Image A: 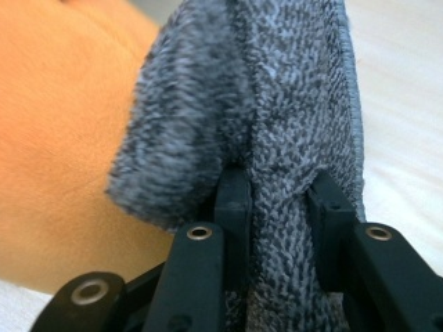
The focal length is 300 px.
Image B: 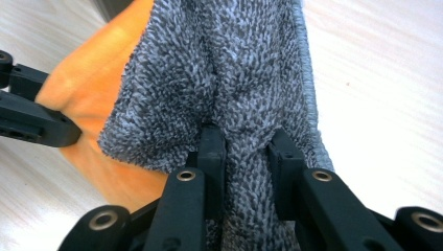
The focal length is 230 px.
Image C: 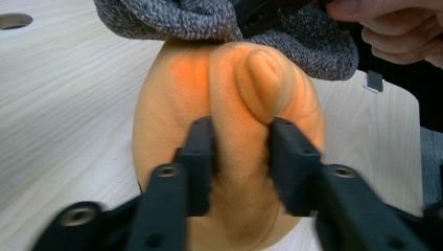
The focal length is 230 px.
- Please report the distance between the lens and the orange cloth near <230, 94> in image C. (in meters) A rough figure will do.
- 0.10 m.
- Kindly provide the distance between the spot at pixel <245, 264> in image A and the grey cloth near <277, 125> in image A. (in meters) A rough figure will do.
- 0.04 m.
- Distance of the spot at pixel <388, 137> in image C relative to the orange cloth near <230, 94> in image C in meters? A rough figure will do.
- 0.25 m.
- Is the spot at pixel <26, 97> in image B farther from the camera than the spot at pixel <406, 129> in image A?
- No.
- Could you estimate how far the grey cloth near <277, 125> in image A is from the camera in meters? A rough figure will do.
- 0.09 m.
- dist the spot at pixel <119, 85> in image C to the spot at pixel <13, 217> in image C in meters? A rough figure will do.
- 0.15 m.
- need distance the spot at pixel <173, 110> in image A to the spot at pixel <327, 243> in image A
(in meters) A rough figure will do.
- 0.06 m.
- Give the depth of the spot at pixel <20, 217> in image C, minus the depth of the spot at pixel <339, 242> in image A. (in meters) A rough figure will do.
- 0.08 m.
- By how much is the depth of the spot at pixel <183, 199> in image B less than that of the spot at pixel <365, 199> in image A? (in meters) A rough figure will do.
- 0.12 m.
